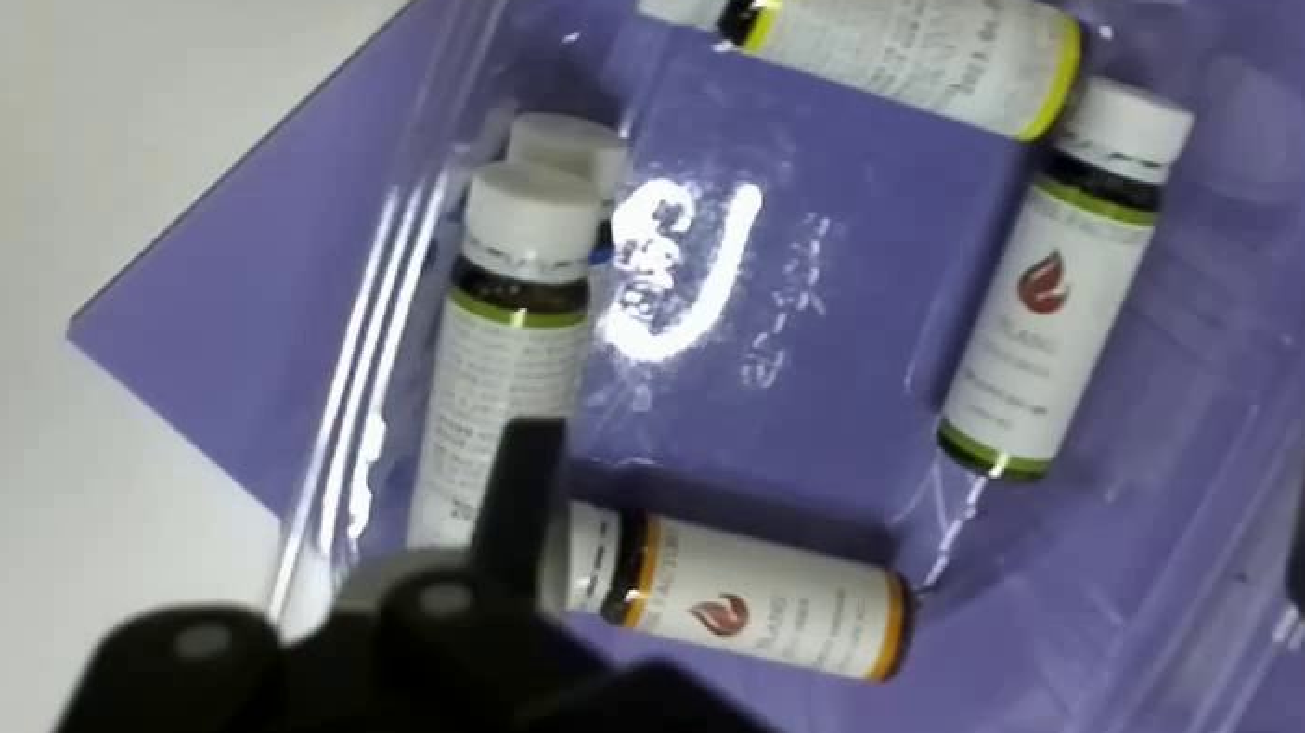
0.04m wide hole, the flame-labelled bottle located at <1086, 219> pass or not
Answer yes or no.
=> yes
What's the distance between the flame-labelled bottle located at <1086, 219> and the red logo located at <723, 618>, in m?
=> approx. 0.106m
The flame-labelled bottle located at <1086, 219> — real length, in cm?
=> approx. 8.0cm
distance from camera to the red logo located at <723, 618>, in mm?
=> approx. 275mm
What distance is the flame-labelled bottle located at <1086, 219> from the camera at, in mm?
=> approx. 254mm
